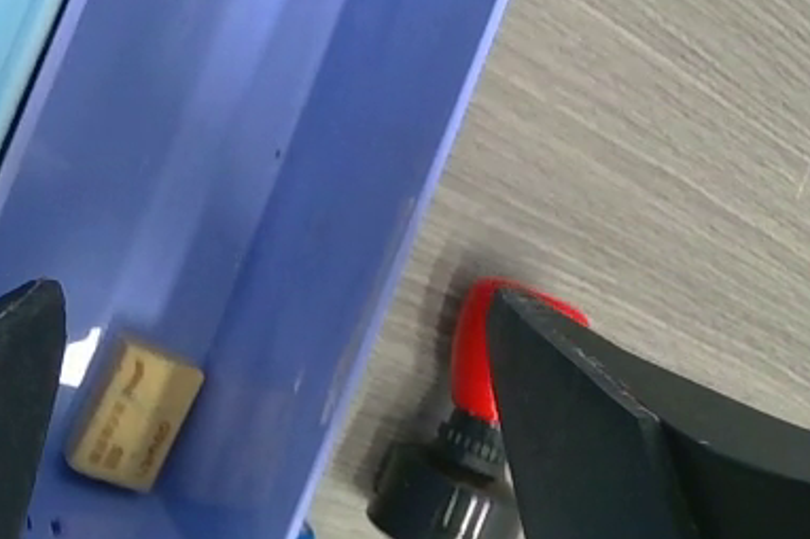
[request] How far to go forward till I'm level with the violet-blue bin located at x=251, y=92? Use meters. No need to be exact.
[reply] 0.08
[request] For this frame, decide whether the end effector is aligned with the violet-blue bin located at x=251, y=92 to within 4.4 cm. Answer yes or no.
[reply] yes
